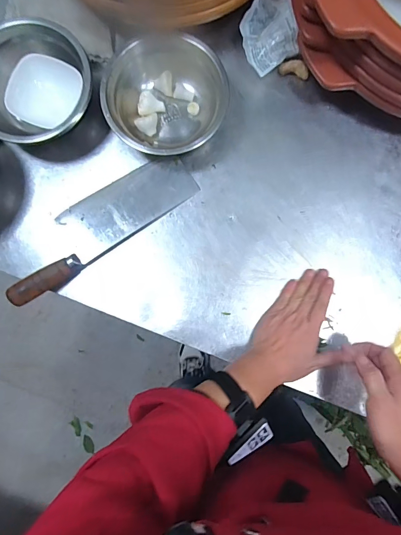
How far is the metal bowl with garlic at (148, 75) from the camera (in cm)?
51.2
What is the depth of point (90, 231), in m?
0.483
